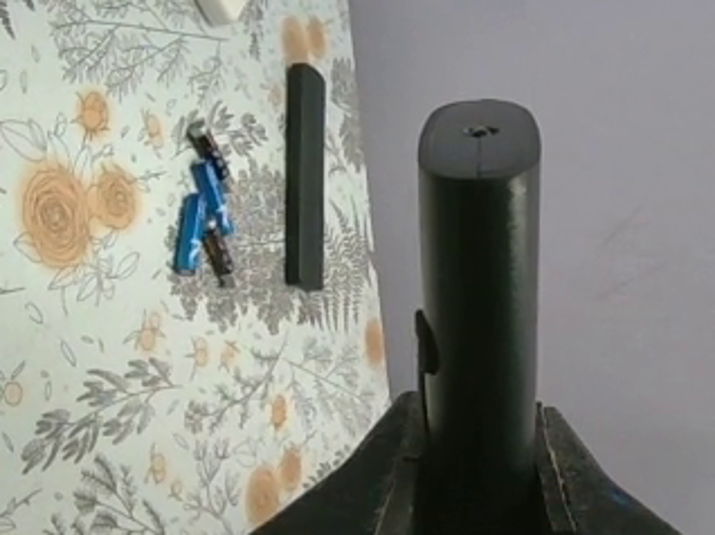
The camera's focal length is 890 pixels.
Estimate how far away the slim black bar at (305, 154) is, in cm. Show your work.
Real span ≈ 15.2 cm
Edges: (305, 64), (305, 288)
Apparent span = 288 − 64 = 224 px
Distance = focal length × real span / apparent span = 890 × 15.2 / 224 = 60.4 cm
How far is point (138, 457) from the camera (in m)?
0.41
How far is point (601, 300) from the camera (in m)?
0.74
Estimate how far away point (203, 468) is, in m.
0.46
